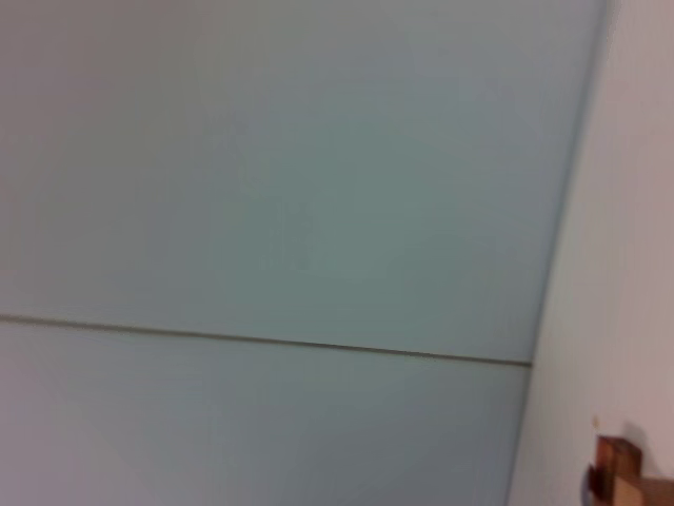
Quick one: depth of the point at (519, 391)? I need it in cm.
About 58.3 cm from the camera.
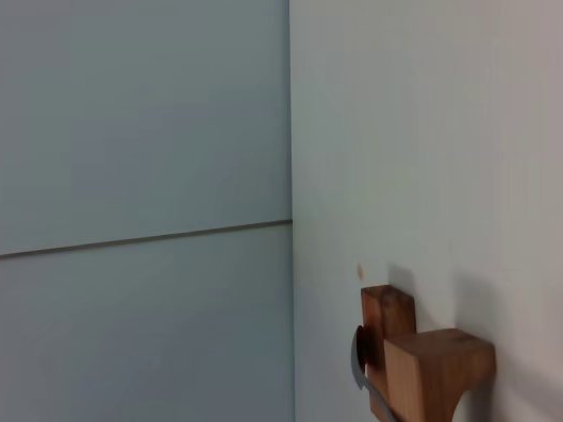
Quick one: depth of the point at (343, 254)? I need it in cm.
About 38.7 cm from the camera.
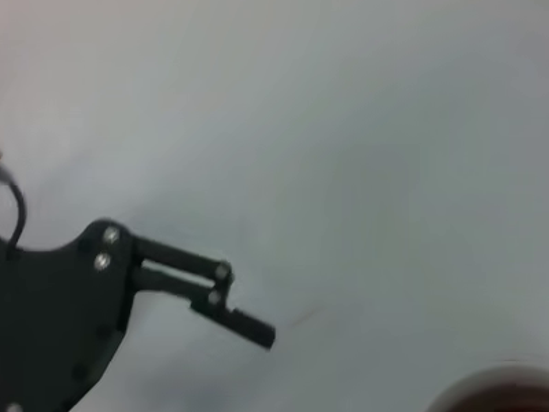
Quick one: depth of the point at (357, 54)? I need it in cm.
About 48.5 cm from the camera.
